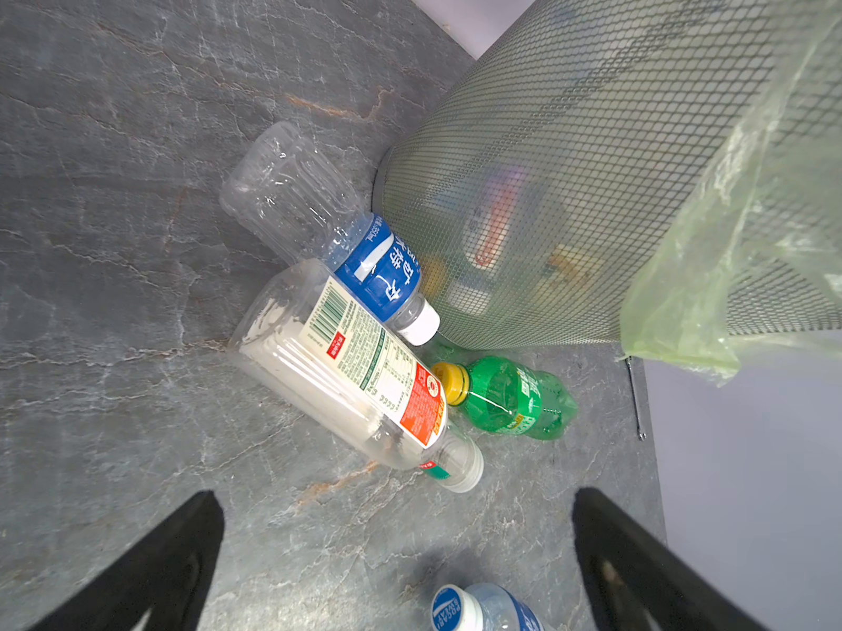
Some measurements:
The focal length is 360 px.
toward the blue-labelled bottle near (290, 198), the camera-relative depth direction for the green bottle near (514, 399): closer
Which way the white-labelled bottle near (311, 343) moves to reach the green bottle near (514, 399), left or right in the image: right.
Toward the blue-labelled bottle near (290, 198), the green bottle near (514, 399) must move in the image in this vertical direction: up.
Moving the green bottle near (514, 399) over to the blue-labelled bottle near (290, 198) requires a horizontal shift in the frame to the left.
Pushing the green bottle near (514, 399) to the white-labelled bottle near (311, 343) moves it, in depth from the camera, closer
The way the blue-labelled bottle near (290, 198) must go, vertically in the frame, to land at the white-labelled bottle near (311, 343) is down.
